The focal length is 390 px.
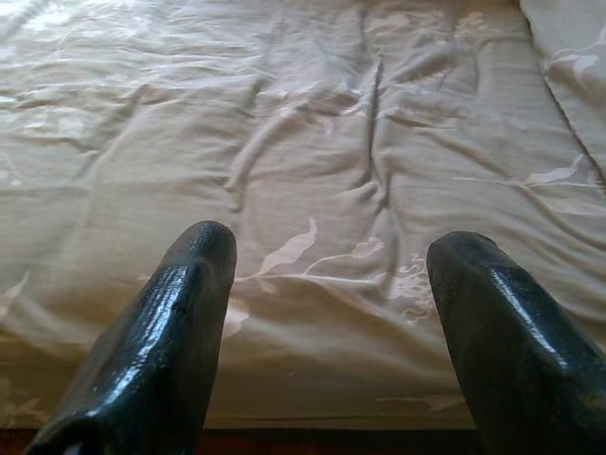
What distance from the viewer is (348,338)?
11.77 inches

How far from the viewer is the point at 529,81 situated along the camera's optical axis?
489 millimetres

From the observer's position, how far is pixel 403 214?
355 mm

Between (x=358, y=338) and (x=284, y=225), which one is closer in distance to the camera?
(x=358, y=338)

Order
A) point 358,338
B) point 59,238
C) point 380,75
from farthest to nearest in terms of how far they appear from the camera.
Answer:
point 380,75 → point 59,238 → point 358,338

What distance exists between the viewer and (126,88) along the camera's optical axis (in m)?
0.452

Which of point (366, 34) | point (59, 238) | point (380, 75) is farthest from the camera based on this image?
point (366, 34)

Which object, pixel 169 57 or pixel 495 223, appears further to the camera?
pixel 169 57

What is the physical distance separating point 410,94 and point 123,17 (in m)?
0.432

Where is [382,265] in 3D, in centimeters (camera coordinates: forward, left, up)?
(32.4, -6.4, -3.0)

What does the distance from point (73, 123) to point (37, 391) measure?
27.9cm

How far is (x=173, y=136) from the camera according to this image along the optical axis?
0.406 metres

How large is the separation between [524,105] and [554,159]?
0.320 feet

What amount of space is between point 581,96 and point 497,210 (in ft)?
0.725

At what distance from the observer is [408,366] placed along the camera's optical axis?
0.297 meters

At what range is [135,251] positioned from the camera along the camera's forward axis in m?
0.327

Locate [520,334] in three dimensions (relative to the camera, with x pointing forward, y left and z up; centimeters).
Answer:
(6.3, -3.6, -1.7)

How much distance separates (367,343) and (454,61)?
417 millimetres

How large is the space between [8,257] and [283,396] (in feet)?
0.879

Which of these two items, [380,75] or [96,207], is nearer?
[96,207]

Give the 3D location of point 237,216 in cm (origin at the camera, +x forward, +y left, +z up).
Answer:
(35.3, 6.5, 1.3)

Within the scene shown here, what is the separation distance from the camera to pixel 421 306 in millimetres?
306

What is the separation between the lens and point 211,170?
0.382 metres
